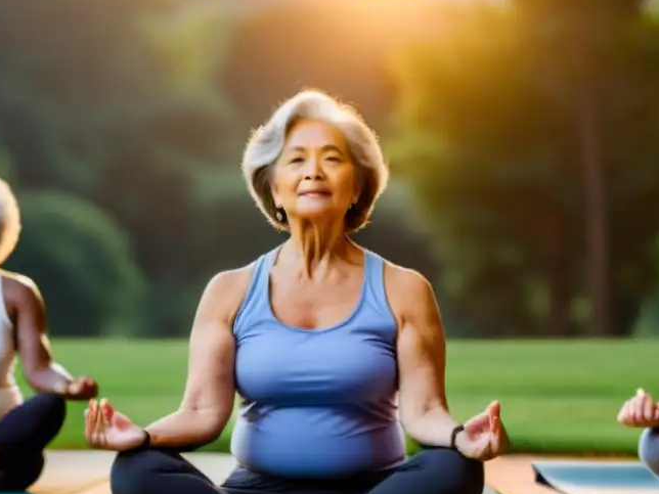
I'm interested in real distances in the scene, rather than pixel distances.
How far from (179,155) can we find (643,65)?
7.58 metres

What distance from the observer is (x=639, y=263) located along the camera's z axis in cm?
1767

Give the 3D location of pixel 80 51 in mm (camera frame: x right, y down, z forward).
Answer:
(-3480, -2734, 21046)

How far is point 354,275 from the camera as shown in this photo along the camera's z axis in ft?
10.6

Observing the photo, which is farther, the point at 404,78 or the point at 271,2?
the point at 271,2

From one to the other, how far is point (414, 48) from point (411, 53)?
76 millimetres

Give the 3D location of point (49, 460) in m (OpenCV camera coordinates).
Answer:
(-1.09, 0.83, 5.90)

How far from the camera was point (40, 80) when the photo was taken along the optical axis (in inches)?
821

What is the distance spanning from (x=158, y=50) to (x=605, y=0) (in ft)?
23.8

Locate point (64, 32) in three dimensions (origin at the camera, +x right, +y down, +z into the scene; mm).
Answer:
(-3659, -2977, 20847)

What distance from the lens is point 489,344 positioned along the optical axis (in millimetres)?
12803

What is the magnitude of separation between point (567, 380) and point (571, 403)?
3.81ft

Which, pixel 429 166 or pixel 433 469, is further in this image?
pixel 429 166

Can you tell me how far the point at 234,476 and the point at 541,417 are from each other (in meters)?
4.35

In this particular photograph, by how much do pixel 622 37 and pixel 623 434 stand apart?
11.4m

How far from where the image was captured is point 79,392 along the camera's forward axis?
4.49m

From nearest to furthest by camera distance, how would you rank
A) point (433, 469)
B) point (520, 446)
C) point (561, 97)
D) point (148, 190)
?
point (433, 469) < point (520, 446) < point (561, 97) < point (148, 190)

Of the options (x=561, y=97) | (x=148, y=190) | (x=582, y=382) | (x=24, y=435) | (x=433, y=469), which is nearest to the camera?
(x=433, y=469)

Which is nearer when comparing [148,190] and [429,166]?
[429,166]

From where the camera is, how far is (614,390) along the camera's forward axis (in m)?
8.99

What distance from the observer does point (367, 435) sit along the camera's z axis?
3.14m

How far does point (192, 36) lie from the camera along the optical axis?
2332 centimetres

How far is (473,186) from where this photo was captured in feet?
59.9
